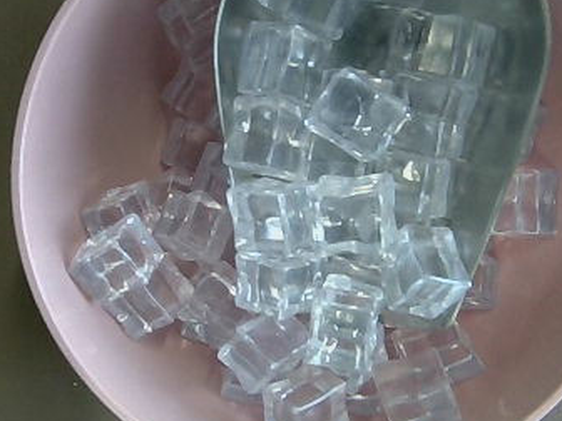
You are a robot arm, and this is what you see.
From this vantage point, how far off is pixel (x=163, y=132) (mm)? 321 millimetres.
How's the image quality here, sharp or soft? The image is a bit soft and grainy, but the main shapes are still clear.
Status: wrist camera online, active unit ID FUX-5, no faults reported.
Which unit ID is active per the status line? The active unit ID is FUX-5.
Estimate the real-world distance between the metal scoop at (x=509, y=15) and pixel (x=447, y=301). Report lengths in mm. 91 millimetres.
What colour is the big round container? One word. Pink
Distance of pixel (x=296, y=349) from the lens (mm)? 267 millimetres.
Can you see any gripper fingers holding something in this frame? No gripper fingers are visible in the frame, so I can't tell what it is holding.
